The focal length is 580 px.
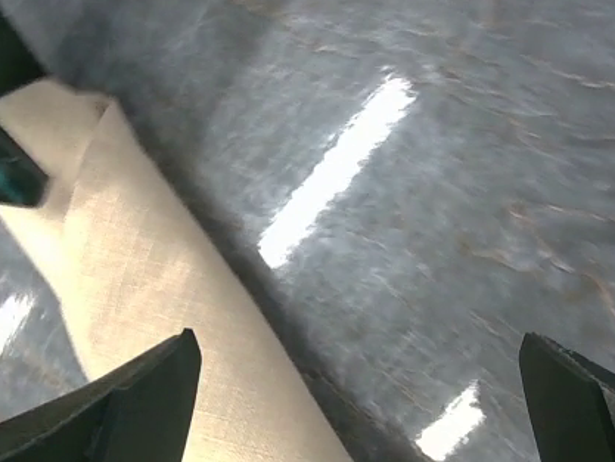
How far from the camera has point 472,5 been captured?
0.188 meters

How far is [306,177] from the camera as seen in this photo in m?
0.215

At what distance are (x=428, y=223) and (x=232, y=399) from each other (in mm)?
89

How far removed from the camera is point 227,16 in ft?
0.732

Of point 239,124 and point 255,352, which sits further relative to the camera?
point 239,124

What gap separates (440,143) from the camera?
0.195m

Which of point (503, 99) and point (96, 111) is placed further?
point (96, 111)

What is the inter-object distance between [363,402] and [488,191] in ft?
0.295

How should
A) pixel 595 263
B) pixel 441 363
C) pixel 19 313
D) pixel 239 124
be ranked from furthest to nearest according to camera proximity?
pixel 19 313 → pixel 239 124 → pixel 441 363 → pixel 595 263

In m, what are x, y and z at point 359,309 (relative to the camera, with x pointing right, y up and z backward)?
(0.019, -0.029, -0.210)

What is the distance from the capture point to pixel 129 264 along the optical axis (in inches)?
8.10

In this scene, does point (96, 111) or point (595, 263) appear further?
point (96, 111)

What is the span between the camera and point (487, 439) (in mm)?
195

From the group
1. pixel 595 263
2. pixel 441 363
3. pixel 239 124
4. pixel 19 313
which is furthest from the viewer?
pixel 19 313

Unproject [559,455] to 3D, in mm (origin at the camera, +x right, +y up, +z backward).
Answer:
(54, -48, -115)

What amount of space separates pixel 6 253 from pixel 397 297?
0.599 ft

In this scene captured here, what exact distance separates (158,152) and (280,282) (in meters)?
0.073

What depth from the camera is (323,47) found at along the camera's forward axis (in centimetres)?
20.9

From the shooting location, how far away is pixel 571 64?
0.582 feet

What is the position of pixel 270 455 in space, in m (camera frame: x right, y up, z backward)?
(-0.012, -0.073, -0.185)

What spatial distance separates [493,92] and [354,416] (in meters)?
0.127

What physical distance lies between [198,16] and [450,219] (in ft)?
0.401

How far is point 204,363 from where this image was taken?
0.640 ft
